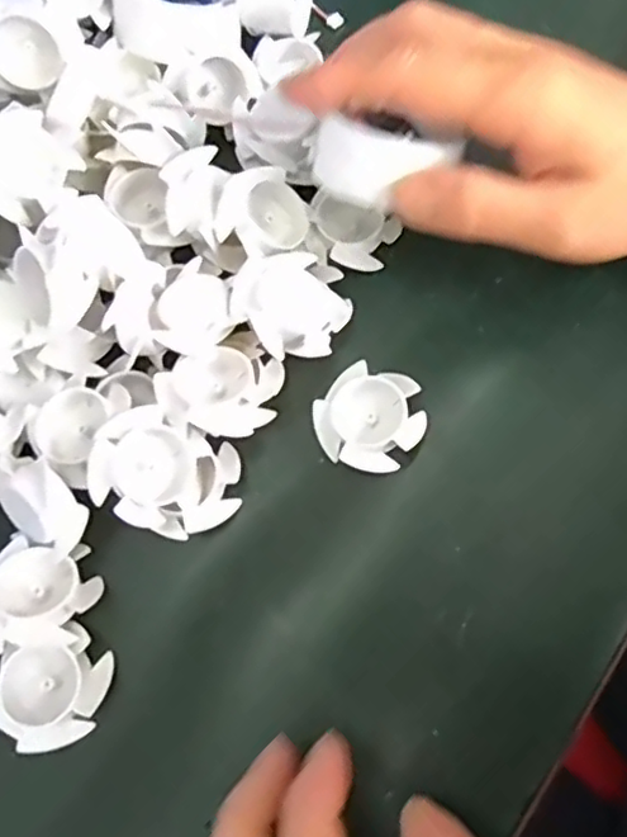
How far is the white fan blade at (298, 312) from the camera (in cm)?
27.6
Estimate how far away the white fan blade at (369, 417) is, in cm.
27.5
